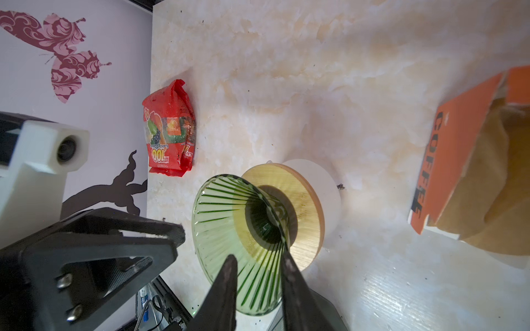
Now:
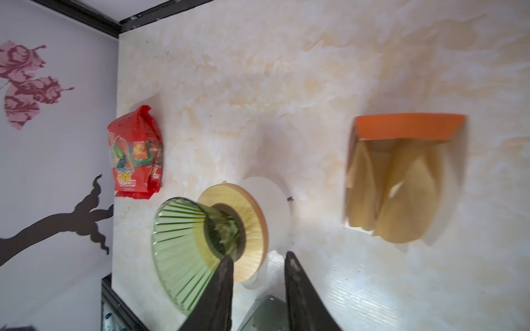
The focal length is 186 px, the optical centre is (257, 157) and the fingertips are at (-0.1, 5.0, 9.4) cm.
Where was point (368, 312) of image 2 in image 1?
[434, 325]
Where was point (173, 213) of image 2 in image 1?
[216, 192]
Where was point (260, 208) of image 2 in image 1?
[315, 194]
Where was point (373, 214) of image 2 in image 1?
[484, 214]
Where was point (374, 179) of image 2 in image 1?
[507, 166]
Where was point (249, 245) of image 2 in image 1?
[300, 236]
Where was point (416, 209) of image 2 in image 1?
out of view
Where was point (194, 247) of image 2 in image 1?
[235, 231]
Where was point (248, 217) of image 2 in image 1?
[302, 204]
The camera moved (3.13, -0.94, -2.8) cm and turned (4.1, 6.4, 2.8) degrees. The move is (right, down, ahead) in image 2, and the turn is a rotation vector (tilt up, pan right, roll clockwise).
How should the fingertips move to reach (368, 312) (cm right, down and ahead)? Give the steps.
Match in image 1: (434, 325)
Lens distortion: small
Corrected for the turn = (434, 325) rotated by (-4.1, -6.4, -2.8) degrees = (415, 324)
Shift in x = 415 - 368 = 47 px
Pixels from centre = 415 - 257 = 158 px
Depth = (focal length * move right - pixels from centre * move ahead) / shift = (186 * 3.13 - 158 * (-2.8)) / 47 = (582.18 - (-442.4)) / 47 = 1024.58 / 47 = 21.8 cm
Right of the camera ~ 13.1 cm
Down from the camera ~ 17.1 cm
Offset = (right, down, depth) - fingertips = (13.1, 17.1, 21.8) - (-0.1, 5.0, 9.4) = (13.2, 12.1, 12.4) cm
Between the fingers? no
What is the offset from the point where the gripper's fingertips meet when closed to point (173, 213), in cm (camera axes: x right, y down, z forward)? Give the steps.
Match in image 1: (216, 192)
Lens distortion: small
Corrected for the turn = (216, 192) rotated by (-4.1, -6.4, -2.8) degrees = (195, 210)
Shift in x = 195 - 173 = 22 px
Pixels from centre = 195 - 257 = -62 px
Depth = (focal length * move right - pixels from centre * move ahead) / shift = (186 * 3.13 - (-62) * (-2.8)) / 22 = (582.18 - 173.6) / 22 = 408.58 / 22 = 18.6 cm
Right of the camera ~ -8.4 cm
Down from the camera ~ 5.2 cm
Offset = (right, down, depth) - fingertips = (-8.4, 5.2, 18.6) - (-0.1, 5.0, 9.4) = (-8.3, 0.2, 9.2) cm
Between the fingers? no
